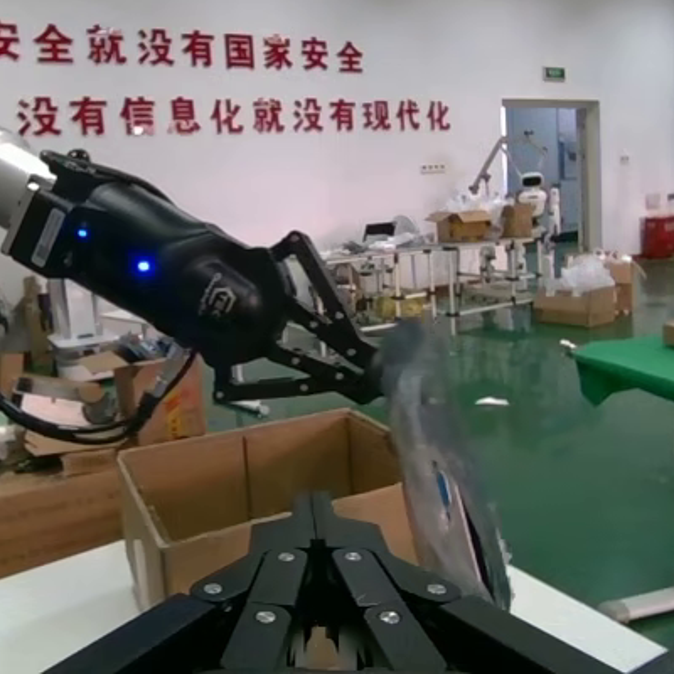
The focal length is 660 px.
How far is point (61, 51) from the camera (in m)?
4.959
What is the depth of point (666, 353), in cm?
156.2
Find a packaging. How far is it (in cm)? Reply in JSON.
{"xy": [464, 226], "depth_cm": 476.4}
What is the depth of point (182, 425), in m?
2.141
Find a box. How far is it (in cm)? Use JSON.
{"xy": [587, 310], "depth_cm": 464.2}
